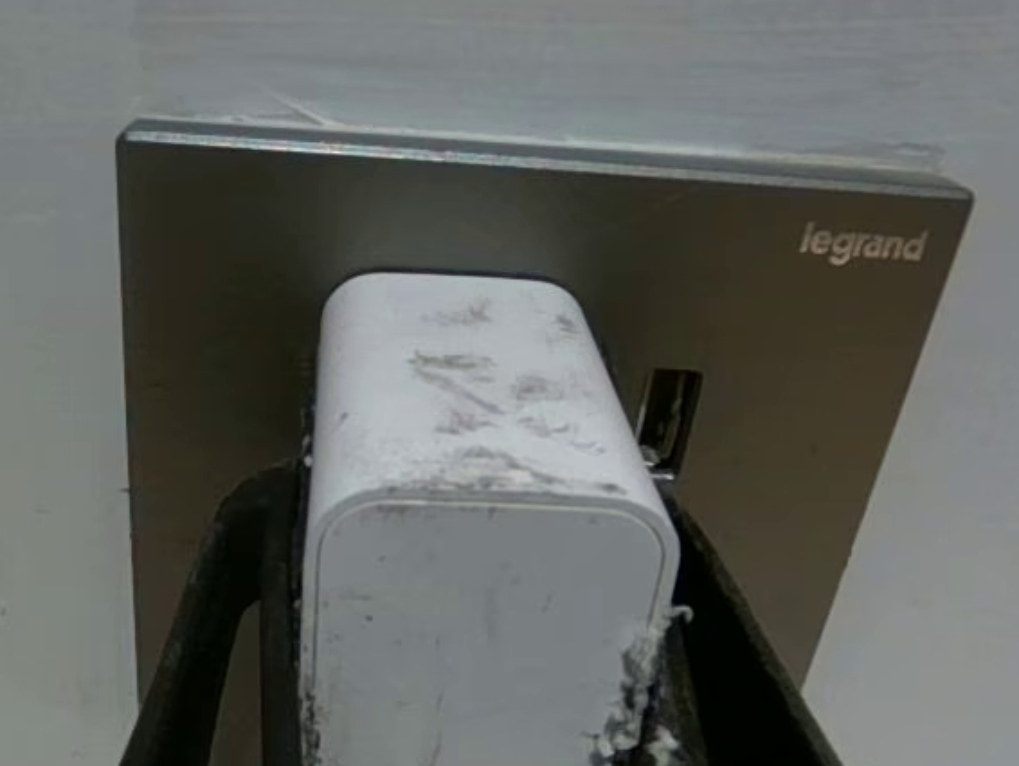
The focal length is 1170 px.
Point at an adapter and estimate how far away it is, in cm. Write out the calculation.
Position in the image: (479, 615)
Edge pixels: (300, 617), (663, 636)
Size in pixels = √((663 − 300)² + (636 − 617)²) = 363 px
Actual size ≈ 2.9 cm
Distance = focal length × actual size / size in pixels = 1170 × 2.9 / 363 = 9.3 cm
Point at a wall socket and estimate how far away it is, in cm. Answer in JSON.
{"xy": [776, 364], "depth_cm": 12.6}
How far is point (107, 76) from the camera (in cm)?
12.3
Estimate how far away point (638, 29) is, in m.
0.119
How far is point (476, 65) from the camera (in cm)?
12.1
